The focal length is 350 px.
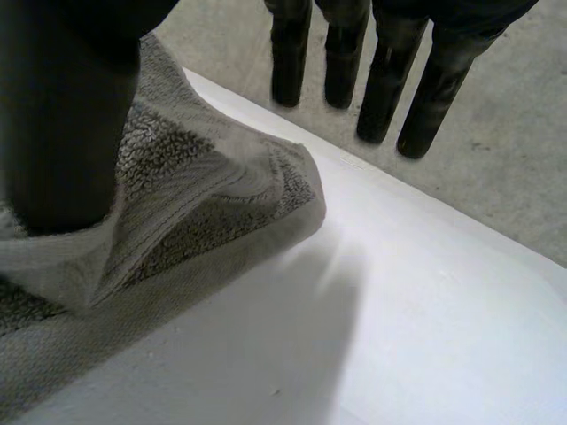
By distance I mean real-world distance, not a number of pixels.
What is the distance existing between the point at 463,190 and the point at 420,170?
78 millimetres

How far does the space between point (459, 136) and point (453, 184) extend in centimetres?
8.0

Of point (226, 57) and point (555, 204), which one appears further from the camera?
point (226, 57)

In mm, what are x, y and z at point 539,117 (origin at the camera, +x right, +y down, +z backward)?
(394, -141, -526)

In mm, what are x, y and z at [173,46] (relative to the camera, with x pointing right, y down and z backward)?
(-214, -326, -693)

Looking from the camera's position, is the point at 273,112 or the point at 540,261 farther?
the point at 273,112

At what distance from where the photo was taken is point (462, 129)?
0.565 metres

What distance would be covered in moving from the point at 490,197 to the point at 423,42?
0.904 feet

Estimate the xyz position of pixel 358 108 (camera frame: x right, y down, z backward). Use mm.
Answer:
(136, -177, -609)

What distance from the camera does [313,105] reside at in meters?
0.634

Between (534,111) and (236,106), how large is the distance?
1.534 ft

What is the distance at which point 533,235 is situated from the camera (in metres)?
0.569

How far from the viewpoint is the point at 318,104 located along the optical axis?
630mm

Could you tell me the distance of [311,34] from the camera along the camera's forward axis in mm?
603

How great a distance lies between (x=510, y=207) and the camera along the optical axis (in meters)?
0.570

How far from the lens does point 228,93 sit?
652 millimetres

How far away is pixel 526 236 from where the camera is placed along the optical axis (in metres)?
0.572

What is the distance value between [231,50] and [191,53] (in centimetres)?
8.7

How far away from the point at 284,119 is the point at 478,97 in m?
0.321

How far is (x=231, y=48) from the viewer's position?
656 mm
